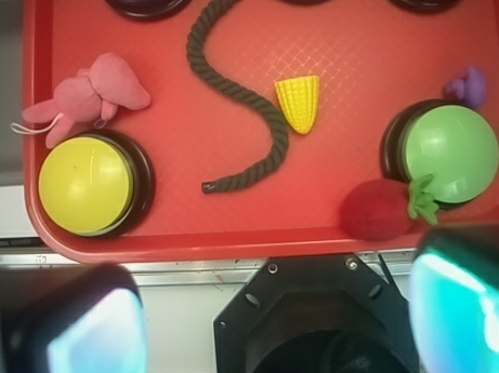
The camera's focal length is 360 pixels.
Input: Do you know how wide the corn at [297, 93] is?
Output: 28 mm.
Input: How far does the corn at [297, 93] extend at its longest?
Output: 40 mm.
